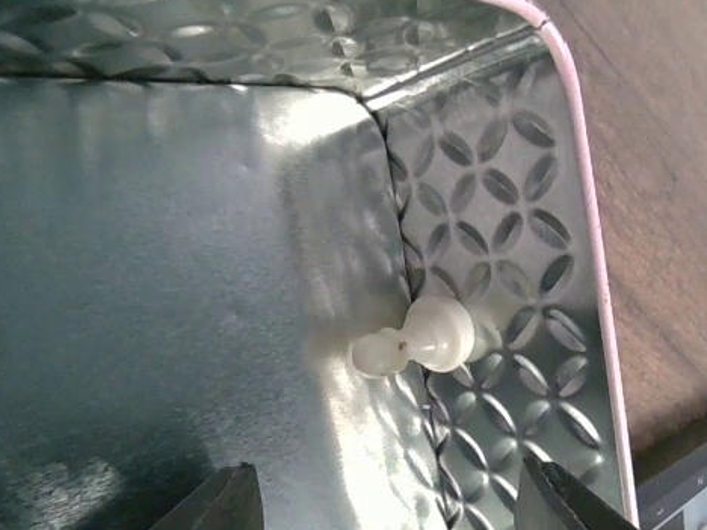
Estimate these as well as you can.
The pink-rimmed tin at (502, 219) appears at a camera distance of 4.2 inches.
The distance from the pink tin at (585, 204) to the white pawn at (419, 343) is 1.6 inches.
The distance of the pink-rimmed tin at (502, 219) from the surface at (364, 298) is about 1.3 inches.
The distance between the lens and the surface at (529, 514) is 3.4 inches.
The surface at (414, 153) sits 4.9 inches from the camera.
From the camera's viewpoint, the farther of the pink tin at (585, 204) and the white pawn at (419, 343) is the white pawn.
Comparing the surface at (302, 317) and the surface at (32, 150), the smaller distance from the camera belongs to the surface at (32, 150).
